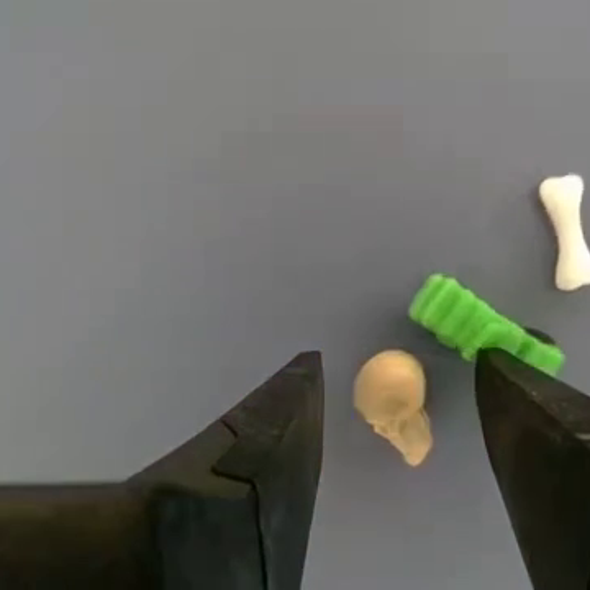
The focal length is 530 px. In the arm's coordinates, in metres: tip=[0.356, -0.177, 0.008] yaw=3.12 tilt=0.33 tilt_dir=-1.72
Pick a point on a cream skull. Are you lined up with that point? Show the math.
Cream skull: at (395, 403)
Going straight down, the gripper lands at: (398, 380)
Error right in the image ≈ -0.001 m
Error up in the image ≈ -0.004 m
Image right, in the arm's axes = (cos(yaw), sin(yaw)) = (cos(3.12), sin(3.12)) = (-1.000, 0.022)
Image up, in the arm's axes = (-sin(yaw), cos(yaw)) = (-0.022, -1.000)
Move = error right · image right + error up · image up = -0.001 · (-1.000, 0.022) + (-0.004) · (-0.022, -1.000) = (0.001, 0.004) m
Target = tip + move = (0.356, -0.177) + (0.001, 0.004) = (0.357, -0.173) m
Distance to move = √(0.001² + 0.004²) = 0.004 m
Lined up (within 0.02 m)? 0.004 < 0.02, so yes
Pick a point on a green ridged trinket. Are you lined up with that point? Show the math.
Green ridged trinket: at (474, 322)
Going straight down, the gripper lands at: (398, 380)
Error right in the image ≈ 0.015 m
Error up in the image ≈ 0.012 m
Image right, in the arm's axes = (cos(yaw), sin(yaw)) = (cos(3.12), sin(3.12)) = (-1.000, 0.022)
Image up, in the arm's axes = (-sin(yaw), cos(yaw)) = (-0.022, -1.000)
Move = error right · image right + error up · image up = 0.015 · (-1.000, 0.022) + 0.012 · (-0.022, -1.000) = (-0.015, -0.012) m
Target = tip + move = (0.356, -0.177) + (-0.015, -0.012) = (0.341, -0.189) m
Distance to move = √((-0.015)² + (-0.012)²) = 0.019 m
Lined up (within 0.02 m)? 0.019 < 0.02, so yes
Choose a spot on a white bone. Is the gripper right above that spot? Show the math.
White bone: at (569, 233)
Going straight down, the gripper lands at: (398, 380)
Error right in the image ≈ 0.039 m
Error up in the image ≈ 0.032 m
Image right, in the arm's axes = (cos(yaw), sin(yaw)) = (cos(3.12), sin(3.12)) = (-1.000, 0.022)
Image up, in the arm's axes = (-sin(yaw), cos(yaw)) = (-0.022, -1.000)
Move = error right · image right + error up · image up = 0.039 · (-1.000, 0.022) + 0.032 · (-0.022, -1.000) = (-0.040, -0.031) m
Target = tip + move = (0.356, -0.177) + (-0.040, -0.031) = (0.316, -0.208) m
Distance to move = √((-0.040)² + (-0.031)²) = 0.051 m
Lined up (within 0.02 m)? 0.051 ≥ 0.02, so no
